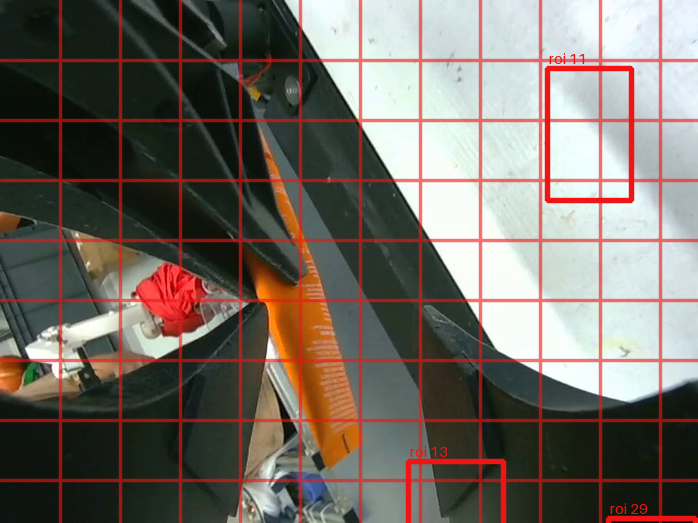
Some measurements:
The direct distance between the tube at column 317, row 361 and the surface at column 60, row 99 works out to 0.114 m.
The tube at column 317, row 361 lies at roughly 0.157 m from the camera.
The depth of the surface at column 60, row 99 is 0.118 m.
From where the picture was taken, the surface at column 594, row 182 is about 0.277 m away.
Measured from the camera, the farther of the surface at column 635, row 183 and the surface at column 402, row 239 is the surface at column 402, row 239.
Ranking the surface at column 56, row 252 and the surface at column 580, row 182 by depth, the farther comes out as the surface at column 56, row 252.
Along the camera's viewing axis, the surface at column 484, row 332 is 0.392 m out.
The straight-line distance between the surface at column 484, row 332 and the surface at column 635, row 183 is 0.182 m.
